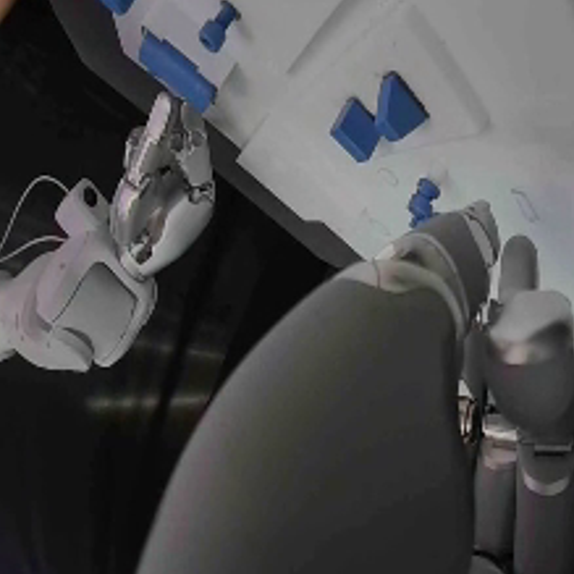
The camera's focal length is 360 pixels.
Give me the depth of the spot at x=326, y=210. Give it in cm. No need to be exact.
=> 39
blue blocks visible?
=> yes
